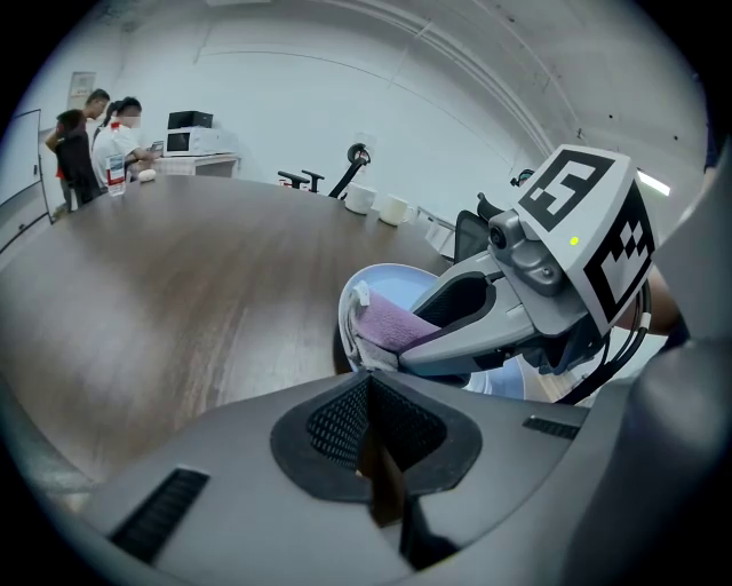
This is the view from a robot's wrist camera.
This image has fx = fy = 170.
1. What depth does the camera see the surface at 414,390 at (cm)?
8.0 centimetres
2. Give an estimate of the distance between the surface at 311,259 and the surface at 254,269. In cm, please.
8.8 centimetres
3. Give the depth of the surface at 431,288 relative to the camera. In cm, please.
16.6 centimetres
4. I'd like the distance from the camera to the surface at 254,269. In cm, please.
20.2 centimetres
